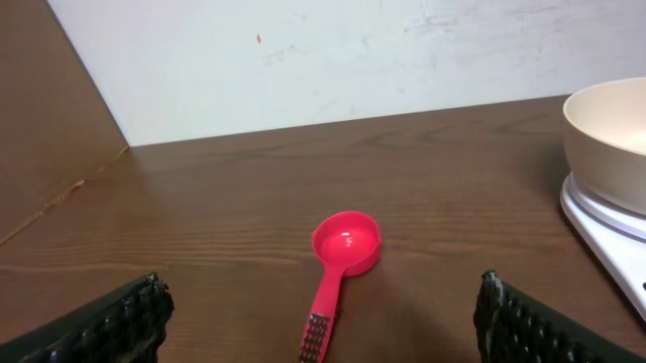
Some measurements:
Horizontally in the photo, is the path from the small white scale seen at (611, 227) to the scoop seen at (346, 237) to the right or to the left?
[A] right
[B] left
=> B
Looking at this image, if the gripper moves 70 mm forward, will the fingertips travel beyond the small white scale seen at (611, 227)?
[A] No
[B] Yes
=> A
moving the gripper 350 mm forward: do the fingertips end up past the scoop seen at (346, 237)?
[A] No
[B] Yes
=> B
